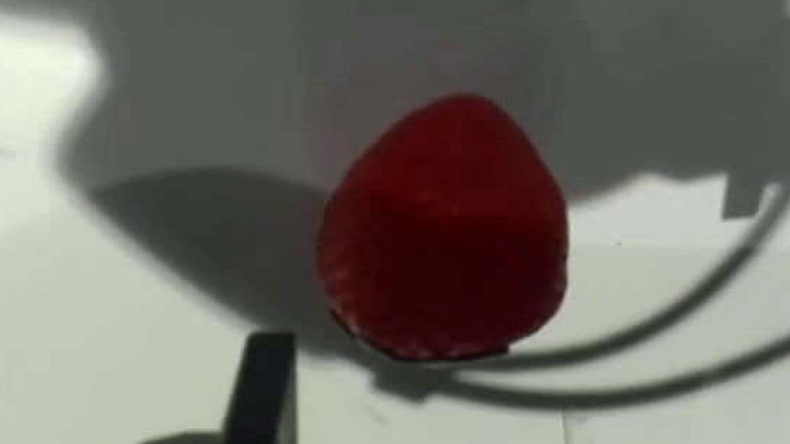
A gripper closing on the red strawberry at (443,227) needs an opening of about 44 mm.
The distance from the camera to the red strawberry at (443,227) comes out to 174 mm.
